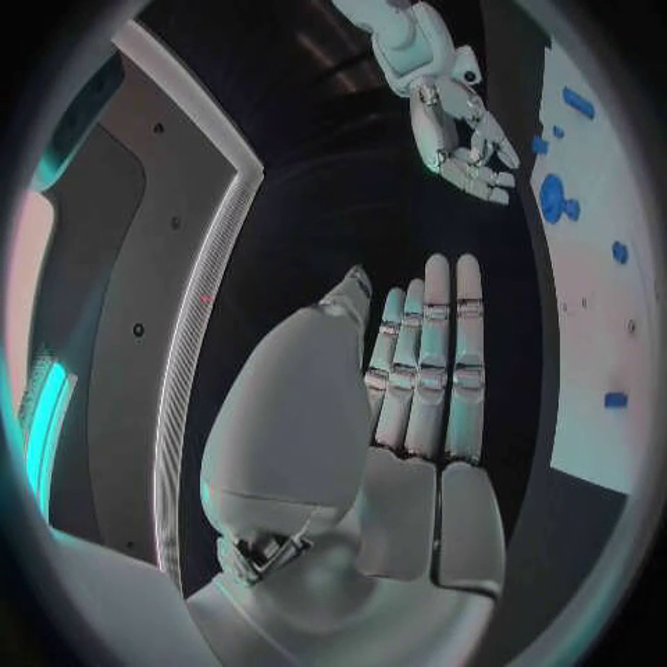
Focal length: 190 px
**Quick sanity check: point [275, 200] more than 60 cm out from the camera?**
Yes.

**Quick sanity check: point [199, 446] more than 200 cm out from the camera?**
No.

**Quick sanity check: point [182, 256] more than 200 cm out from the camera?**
No.

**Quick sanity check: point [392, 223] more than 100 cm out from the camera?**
No.

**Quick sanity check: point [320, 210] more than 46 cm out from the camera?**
Yes.

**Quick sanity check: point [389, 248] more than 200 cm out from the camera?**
No.

